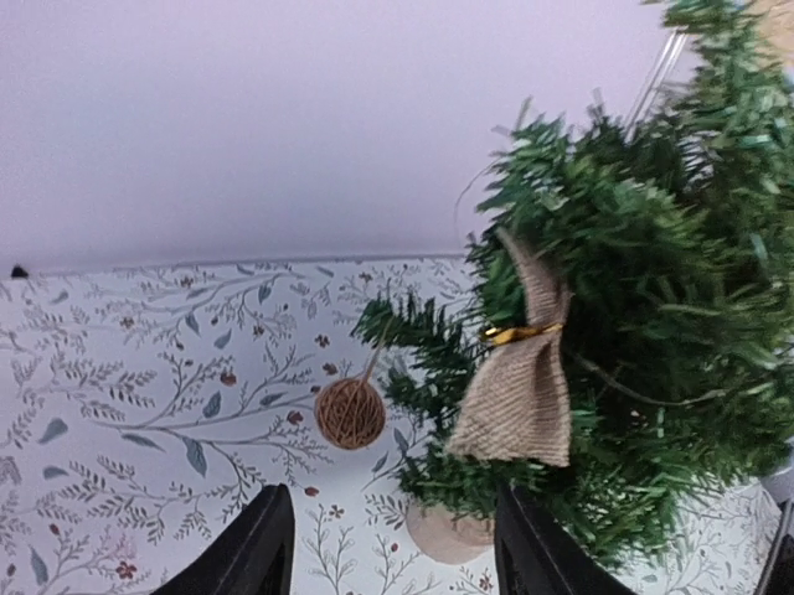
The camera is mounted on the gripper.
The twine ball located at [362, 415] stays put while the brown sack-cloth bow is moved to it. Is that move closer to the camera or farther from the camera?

farther

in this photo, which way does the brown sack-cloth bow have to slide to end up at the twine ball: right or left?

left

